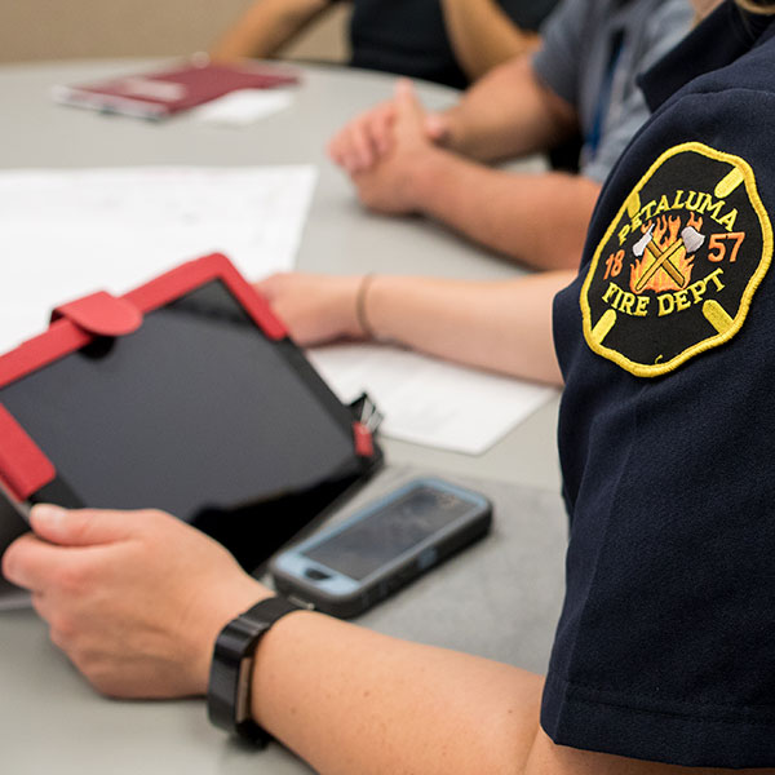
1. What is the true length of the red folder, not its size in pixels? I need it in m. Roughly is fine.
0.3 m.
2. Which one is closer to the lens, the red folder or the blue lanyard, in this image?
The blue lanyard.
3. Measure how far the red folder at x=172, y=89 and the blue lanyard at x=605, y=94 are from each other. I need it in m. Roughly is fine.
0.6 m.
